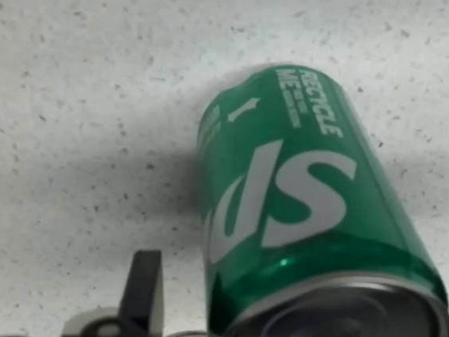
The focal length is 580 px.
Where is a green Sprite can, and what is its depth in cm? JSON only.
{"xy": [329, 321], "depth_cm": 12.9}
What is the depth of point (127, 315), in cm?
12.2
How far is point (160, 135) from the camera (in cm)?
21.5
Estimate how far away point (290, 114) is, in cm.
16.5
